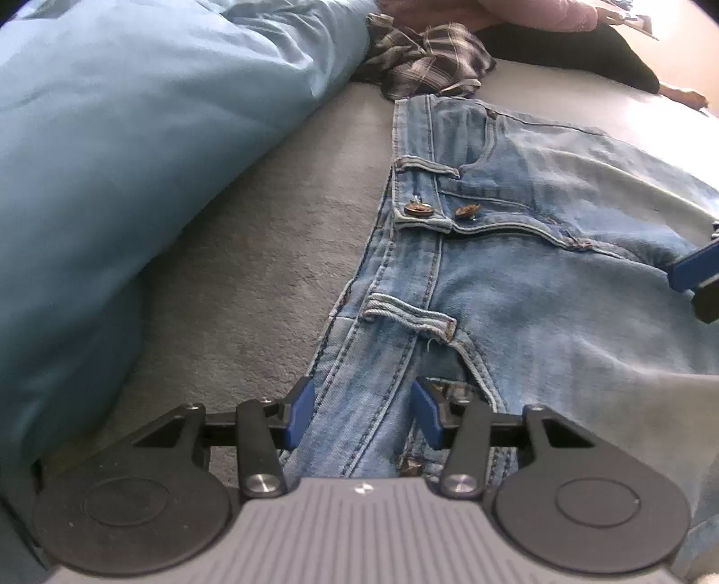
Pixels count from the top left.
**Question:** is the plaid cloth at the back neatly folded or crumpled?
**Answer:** crumpled up

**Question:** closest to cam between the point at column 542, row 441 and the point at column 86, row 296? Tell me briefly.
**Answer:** Pretty sure it's the point at column 542, row 441.

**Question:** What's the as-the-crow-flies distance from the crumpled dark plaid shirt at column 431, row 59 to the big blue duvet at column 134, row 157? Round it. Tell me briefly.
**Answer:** I get 13 inches.

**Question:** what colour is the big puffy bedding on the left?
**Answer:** light blue

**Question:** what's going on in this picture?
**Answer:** a gripper is over a pair of faded blue jeans lying on a grey surface, with puffy blue bedding on the left and a plaid cloth and part of a person at the back.

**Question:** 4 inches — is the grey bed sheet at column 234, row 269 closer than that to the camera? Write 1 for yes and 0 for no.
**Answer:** 0

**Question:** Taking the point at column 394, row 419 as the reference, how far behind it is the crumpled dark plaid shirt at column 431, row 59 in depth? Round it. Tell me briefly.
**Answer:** 6 inches more distance.

